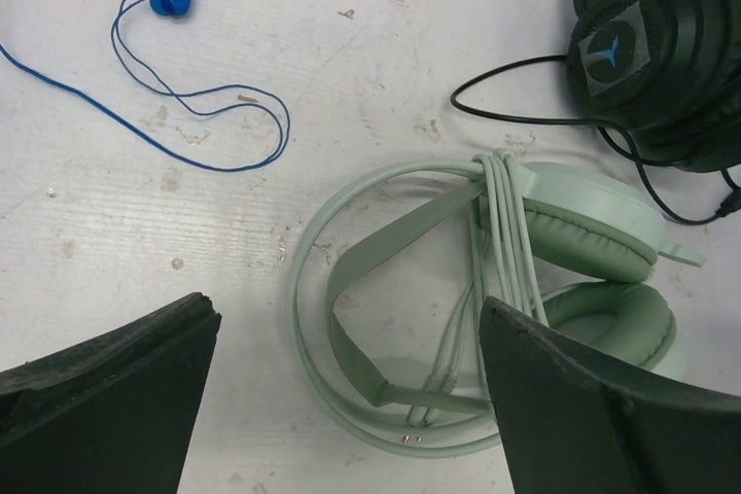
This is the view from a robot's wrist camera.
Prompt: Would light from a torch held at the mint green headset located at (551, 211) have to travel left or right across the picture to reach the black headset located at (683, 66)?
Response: right

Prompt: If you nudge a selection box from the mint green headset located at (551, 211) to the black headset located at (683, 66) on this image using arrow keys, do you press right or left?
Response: right

